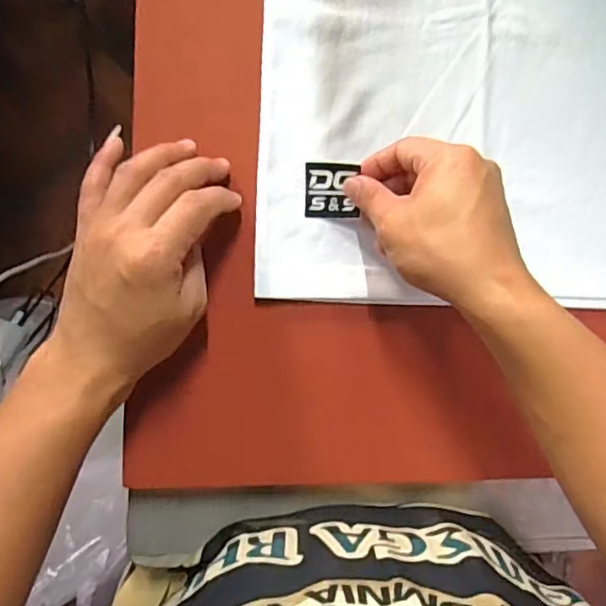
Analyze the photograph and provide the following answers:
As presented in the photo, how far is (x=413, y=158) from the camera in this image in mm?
340

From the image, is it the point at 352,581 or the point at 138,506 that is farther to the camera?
the point at 138,506

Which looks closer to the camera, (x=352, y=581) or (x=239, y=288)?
(x=352, y=581)

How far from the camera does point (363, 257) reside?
1.292ft

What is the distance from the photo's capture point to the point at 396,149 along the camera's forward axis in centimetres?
35.3

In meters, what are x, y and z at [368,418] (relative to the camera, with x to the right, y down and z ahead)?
(0.047, 0.082, 0.415)

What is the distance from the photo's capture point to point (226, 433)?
400 mm

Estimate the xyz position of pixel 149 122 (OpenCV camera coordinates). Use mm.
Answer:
(-101, -118, 381)

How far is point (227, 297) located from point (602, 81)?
31.3cm

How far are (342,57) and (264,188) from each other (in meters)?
0.10

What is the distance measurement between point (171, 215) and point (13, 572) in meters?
0.20

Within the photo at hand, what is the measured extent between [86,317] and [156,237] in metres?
0.06

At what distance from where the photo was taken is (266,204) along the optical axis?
0.39m

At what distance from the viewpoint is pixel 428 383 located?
15.96 inches

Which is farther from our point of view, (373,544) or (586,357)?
(373,544)

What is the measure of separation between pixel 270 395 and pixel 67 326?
0.456 feet

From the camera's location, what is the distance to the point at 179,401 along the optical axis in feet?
1.28

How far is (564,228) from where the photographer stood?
41.1cm

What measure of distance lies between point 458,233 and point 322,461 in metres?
0.20

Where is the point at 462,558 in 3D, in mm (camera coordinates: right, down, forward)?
(86, 137, 314)

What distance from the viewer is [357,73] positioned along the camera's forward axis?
39.1 centimetres

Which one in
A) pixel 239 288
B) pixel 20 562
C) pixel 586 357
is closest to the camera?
pixel 586 357

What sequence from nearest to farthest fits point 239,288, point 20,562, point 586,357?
point 586,357, point 20,562, point 239,288
